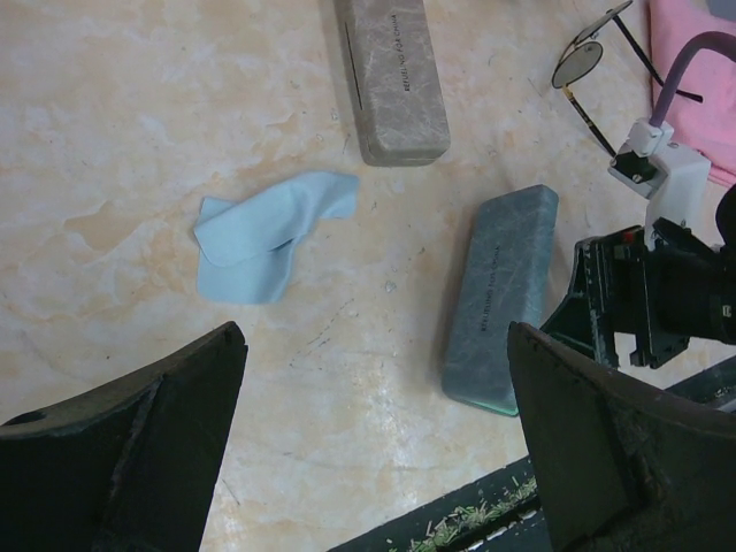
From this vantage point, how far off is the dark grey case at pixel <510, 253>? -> I'd say 33.4cm.
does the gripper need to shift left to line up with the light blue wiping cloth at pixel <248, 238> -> Yes
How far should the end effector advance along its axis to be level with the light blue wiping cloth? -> About 13.7cm.
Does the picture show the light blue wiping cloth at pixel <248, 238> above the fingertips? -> Yes.
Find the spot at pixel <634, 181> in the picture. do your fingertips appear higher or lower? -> In the picture, the fingertips appear lower than the spot at pixel <634, 181>.
